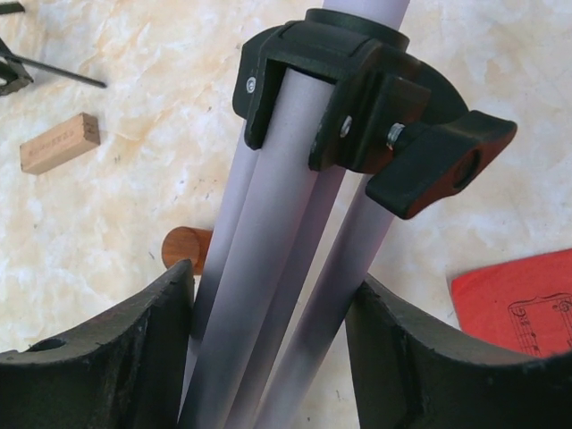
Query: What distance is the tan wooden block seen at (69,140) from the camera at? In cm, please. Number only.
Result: 30.1
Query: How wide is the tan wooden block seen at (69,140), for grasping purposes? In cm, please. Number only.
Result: 2.8
